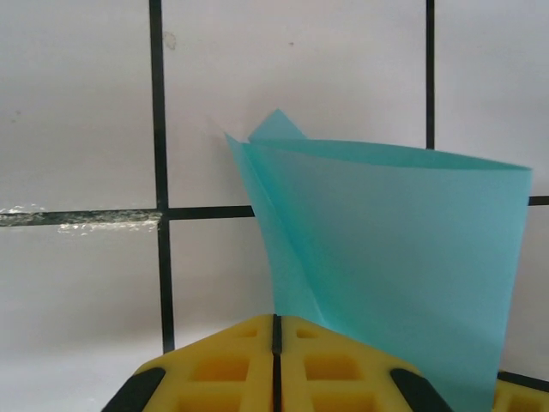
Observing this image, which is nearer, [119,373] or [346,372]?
[346,372]

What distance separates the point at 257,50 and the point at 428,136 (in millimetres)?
72

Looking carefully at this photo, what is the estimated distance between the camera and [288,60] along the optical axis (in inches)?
4.62

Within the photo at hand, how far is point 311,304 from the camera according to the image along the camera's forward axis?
123mm

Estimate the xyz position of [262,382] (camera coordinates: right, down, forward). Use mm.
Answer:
(-2, 31, 60)

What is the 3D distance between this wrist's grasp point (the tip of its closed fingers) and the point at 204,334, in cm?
3.5

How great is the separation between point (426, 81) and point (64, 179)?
5.20 inches

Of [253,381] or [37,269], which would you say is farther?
[37,269]

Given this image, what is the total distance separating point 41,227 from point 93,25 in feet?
0.211

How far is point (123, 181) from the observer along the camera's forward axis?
108mm

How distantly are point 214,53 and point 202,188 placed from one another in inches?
1.77

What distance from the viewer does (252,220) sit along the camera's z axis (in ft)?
0.387

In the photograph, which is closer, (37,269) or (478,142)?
(37,269)

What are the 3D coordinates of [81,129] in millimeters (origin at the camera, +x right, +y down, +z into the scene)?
(-60, -25, 105)

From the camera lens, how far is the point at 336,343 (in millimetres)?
74

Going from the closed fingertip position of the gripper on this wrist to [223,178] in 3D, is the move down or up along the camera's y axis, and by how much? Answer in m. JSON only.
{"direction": "up", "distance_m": 0.044}

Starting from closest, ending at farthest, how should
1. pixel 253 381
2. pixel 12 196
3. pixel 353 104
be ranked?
pixel 253 381 → pixel 12 196 → pixel 353 104

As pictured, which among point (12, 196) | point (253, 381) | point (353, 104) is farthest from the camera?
point (353, 104)

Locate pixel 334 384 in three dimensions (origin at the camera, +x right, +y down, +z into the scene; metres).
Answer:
(0.011, 0.031, 0.059)

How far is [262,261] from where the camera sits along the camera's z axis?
0.391 ft

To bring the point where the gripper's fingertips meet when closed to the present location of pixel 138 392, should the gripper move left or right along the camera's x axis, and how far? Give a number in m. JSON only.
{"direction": "left", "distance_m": 0.024}

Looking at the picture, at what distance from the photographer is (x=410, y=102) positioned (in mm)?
128

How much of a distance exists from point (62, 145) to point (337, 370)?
101 millimetres

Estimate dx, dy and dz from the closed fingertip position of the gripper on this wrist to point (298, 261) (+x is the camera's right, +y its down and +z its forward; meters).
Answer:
(0.008, -0.015, 0.028)

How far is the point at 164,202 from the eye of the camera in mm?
111

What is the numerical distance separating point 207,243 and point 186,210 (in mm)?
13

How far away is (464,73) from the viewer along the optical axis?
13.2 cm
